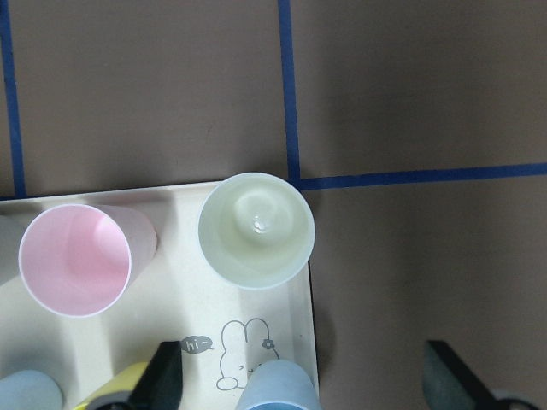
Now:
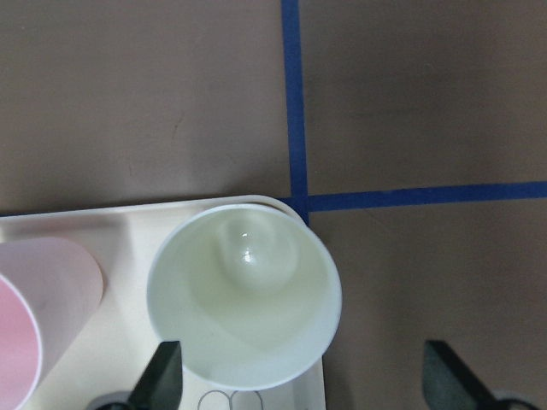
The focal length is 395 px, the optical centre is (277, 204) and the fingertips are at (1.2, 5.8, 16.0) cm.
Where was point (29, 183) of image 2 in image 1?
[107, 169]
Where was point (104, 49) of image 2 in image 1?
[160, 78]
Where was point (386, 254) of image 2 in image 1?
[357, 221]
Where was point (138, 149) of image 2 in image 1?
[182, 146]
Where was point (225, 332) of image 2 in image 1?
[242, 265]
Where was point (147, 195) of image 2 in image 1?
[187, 178]
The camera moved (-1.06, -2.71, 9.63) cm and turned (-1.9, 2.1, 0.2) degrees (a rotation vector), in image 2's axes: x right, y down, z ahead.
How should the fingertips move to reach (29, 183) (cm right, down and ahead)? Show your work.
Match in image 1: (107, 169)
Lens distortion: small
With the camera's turn undone = (107, 169) rotated by (1.9, -2.1, -0.2) degrees = (89, 156)
Disparity in x = 89 - 29 = 60 px
Pixels from centre = 89 - 277 = -188 px
Depth = (focal length * move right - pixels from centre * move ahead) / disparity = (395 * (-1.06) - (-188) * 9.63) / 60 = (-418.7 - (-1810.44)) / 60 = 1391.74 / 60 = 23.2 cm
Right of the camera = (x - centre x) * depth / focal length = (29 - 277) * 23.2 / 395 = -14.6 cm
Down from the camera = (y - centre y) * depth / focal length = (183 - 204) * 23.2 / 395 = -1.2 cm
From the fingertips = (right, down, depth) - fingertips = (-14.6, -1.2, 23.2) - (1.2, 5.8, 16.0) = (-15.8, -7.0, 7.2) cm
If I closed now, would that point be between the fingertips? no
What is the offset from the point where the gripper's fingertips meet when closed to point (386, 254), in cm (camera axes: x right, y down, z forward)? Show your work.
Match in image 1: (357, 221)
Lens distortion: small
With the camera's turn undone = (357, 221) rotated by (1.9, -2.1, -0.2) degrees = (342, 208)
Disparity in y = 208 - 254 = -46 px
Pixels from centre = 208 - 204 = 4 px
Depth = (focal length * move down - pixels from centre * move ahead) / disparity = (395 * (-2.71) - 4 * 9.63) / (-46) = (-1070.45 - 38.52) / (-46) = -1108.97 / (-46) = 24.1 cm
Right of the camera = (x - centre x) * depth / focal length = (386 - 277) * 24.1 / 395 = 6.7 cm
Down from the camera = (y - centre y) * depth / focal length = (254 - 204) * 24.1 / 395 = 3.1 cm
From the fingertips = (right, down, depth) - fingertips = (6.7, 3.1, 24.1) - (1.2, 5.8, 16.0) = (5.5, -2.7, 8.1) cm
If I closed now, would that point be between the fingertips? no
